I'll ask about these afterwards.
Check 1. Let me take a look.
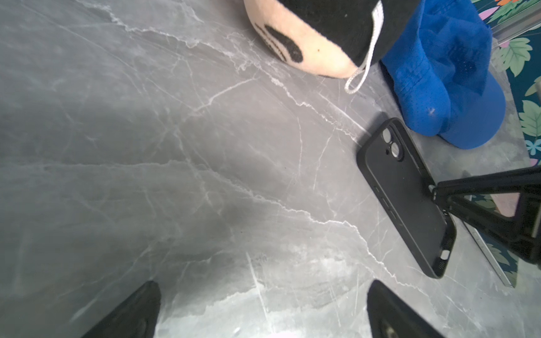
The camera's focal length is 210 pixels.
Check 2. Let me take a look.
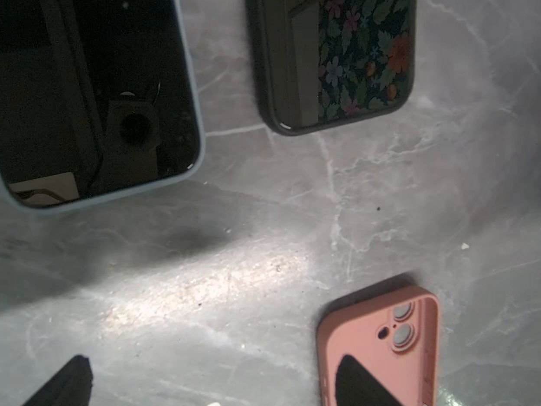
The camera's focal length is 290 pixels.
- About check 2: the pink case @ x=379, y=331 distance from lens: 18.6cm
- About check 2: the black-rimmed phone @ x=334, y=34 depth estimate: 12.9cm
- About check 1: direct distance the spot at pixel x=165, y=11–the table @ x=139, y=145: 8.9cm
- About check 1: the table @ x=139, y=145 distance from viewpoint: 12.0cm
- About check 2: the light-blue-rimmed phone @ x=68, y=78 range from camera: 8.8cm
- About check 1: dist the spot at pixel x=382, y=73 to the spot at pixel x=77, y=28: 27.4cm
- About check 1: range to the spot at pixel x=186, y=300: 11.6cm
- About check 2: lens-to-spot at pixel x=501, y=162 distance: 20.3cm
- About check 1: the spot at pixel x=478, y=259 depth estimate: 28.0cm
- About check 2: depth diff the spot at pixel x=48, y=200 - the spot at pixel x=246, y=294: -5.4cm
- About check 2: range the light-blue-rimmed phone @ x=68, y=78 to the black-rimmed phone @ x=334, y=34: 10.6cm
